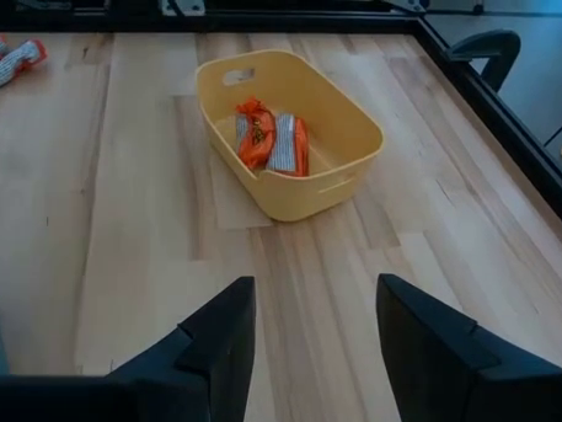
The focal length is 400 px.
Q: Quick one: fingertip distance to the yellow bin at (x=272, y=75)?
A: About 30.0 cm
